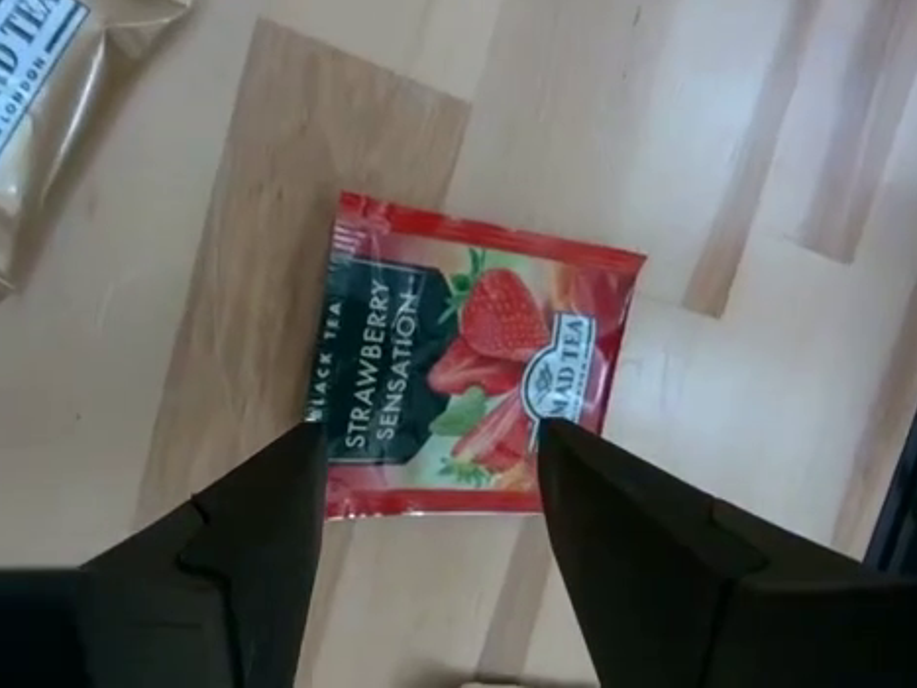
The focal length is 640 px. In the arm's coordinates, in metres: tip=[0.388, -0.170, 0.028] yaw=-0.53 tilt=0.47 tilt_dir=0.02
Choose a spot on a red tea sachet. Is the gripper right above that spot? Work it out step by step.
Red tea sachet: pixel (478, 380)
Where the gripper would land: (378, 419)
Offset right in the picture ≈ 0.024 m
Offset up in the picture ≈ 0.007 m
Picture right, in the arm's axes = (cos(yaw), sin(yaw)) = (cos(-0.53), sin(-0.53)) = (0.863, -0.506)
Picture up, in the arm's axes = (-sin(yaw), cos(yaw)) = (0.506, 0.863)
Move = offset right × picture right + offset up × picture up = 0.024 × (0.863, -0.506) + 0.007 × (0.506, 0.863) = (0.024, -0.006) m
Target = tip + move = (0.388, -0.170) + (0.024, -0.006) = (0.412, -0.176) m
Distance to move = √(0.024² + (-0.006)²) = 0.025 m
Lined up (within 0.02 m)? 0.025 ≥ 0.02, so no
